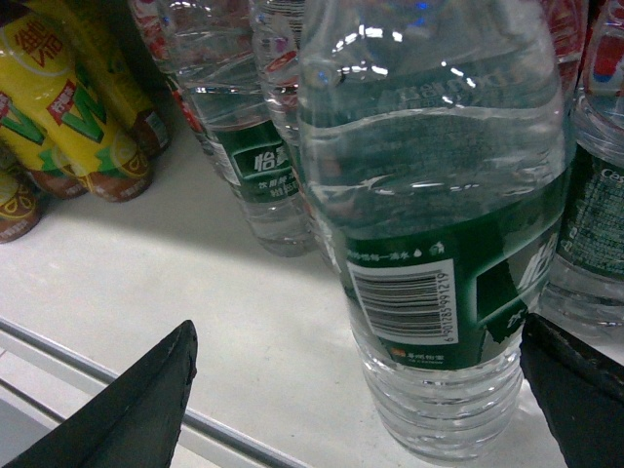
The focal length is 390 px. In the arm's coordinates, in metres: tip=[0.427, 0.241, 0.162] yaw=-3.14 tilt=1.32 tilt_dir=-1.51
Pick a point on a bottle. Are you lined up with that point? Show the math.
Bottle: pixel (586, 285)
Where the gripper would land, going straight down: (353, 330)
Offset right in the picture ~ 0.097 m
Offset up in the picture ~ 0.056 m
Picture right, in the arm's axes = (cos(yaw), sin(yaw)) = (cos(-3.14), sin(-3.14)) = (-1.000, -0.002)
Picture up, in the arm's axes = (-sin(yaw), cos(yaw)) = (0.002, -1.000)
Move = offset right * picture right + offset up * picture up = 0.097 * (-1.000, -0.002) + 0.056 * (0.002, -1.000) = (-0.097, -0.056) m
Goal = tip + move = (0.427, 0.241) + (-0.097, -0.056) = (0.330, 0.185) m
Distance to move = sqrt((-0.097)**2 + (-0.056)**2) = 0.112 m
Lined up (within 0.02 m)? 0.112 >= 0.02, so no
